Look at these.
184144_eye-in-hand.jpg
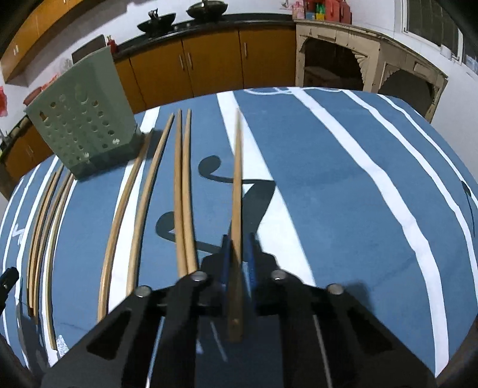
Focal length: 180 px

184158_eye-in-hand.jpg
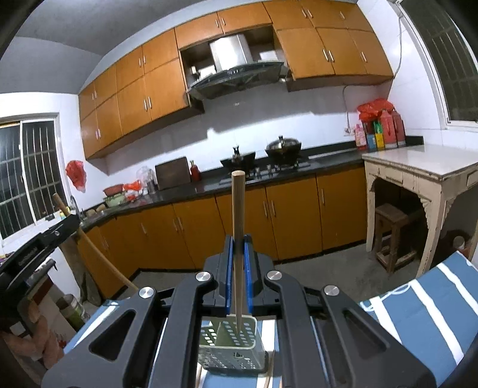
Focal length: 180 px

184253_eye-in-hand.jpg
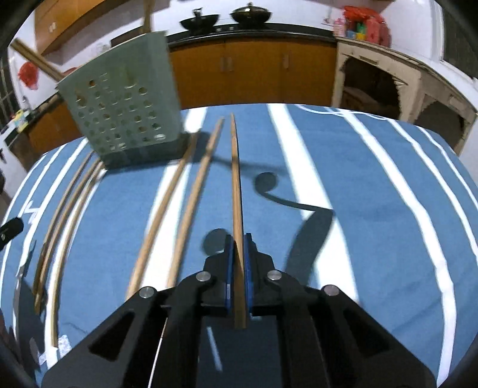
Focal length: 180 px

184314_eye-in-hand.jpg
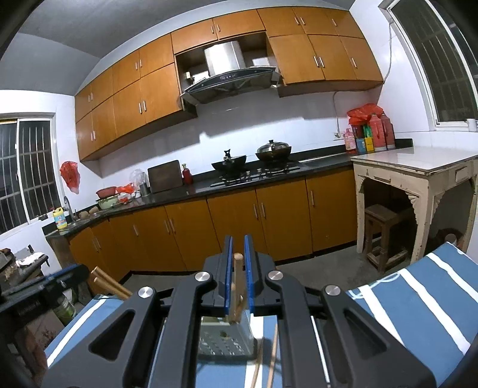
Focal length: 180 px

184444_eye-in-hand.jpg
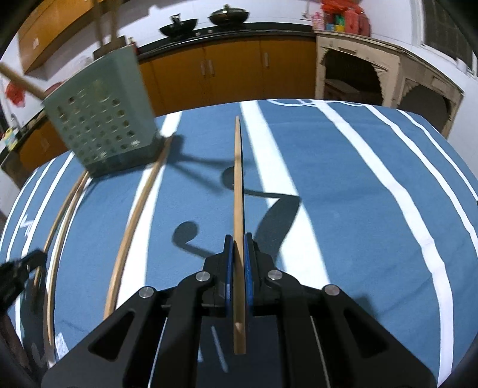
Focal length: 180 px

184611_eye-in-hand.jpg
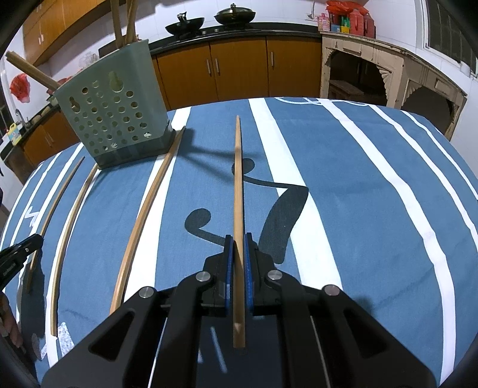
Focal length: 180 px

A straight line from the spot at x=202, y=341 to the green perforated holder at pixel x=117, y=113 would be 233 millimeters long.
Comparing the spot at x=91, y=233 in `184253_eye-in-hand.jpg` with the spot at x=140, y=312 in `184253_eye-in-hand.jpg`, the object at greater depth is the spot at x=91, y=233 in `184253_eye-in-hand.jpg`.
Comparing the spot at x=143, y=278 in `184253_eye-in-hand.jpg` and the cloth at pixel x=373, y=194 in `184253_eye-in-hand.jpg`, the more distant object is the cloth at pixel x=373, y=194 in `184253_eye-in-hand.jpg`.
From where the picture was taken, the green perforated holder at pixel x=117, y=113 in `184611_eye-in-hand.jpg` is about 164 millimeters away.
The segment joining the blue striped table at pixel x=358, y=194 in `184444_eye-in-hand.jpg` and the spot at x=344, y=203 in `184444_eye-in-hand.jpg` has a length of 22 millimeters.
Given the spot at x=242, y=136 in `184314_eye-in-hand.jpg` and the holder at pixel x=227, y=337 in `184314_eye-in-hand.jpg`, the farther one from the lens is the spot at x=242, y=136 in `184314_eye-in-hand.jpg`.
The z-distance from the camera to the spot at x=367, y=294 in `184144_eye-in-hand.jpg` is 94 millimeters.
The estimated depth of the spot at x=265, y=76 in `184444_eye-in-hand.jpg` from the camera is 1126 millimeters.
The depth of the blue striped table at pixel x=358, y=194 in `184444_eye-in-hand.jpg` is 150 millimeters.
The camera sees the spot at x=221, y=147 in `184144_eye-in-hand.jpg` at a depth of 200 millimeters.
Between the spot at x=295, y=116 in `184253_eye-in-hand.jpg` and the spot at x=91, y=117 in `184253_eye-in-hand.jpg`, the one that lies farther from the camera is the spot at x=295, y=116 in `184253_eye-in-hand.jpg`.
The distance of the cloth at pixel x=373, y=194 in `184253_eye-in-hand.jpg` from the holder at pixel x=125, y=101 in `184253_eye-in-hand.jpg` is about 268 millimeters.
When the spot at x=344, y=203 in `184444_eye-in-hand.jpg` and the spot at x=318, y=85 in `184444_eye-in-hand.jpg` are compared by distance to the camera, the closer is the spot at x=344, y=203 in `184444_eye-in-hand.jpg`.
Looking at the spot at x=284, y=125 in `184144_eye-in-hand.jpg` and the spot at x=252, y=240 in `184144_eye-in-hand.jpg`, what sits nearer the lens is the spot at x=252, y=240 in `184144_eye-in-hand.jpg`.
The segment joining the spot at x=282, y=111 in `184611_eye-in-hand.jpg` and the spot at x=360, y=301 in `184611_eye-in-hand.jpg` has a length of 270 millimeters.
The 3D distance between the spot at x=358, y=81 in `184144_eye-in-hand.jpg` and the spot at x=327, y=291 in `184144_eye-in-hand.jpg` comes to 1300 millimeters.
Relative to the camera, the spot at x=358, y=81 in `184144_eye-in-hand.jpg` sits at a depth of 829 millimeters.
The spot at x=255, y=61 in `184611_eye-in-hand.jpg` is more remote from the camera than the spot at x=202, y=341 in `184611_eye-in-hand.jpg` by 947 millimeters.
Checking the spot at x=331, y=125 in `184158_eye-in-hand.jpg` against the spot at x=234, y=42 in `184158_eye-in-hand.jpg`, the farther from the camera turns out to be the spot at x=331, y=125 in `184158_eye-in-hand.jpg`.
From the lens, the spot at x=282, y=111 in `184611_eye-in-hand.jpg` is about 265 millimeters away.
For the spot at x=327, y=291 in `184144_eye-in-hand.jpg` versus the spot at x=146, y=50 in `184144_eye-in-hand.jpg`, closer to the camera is the spot at x=327, y=291 in `184144_eye-in-hand.jpg`.
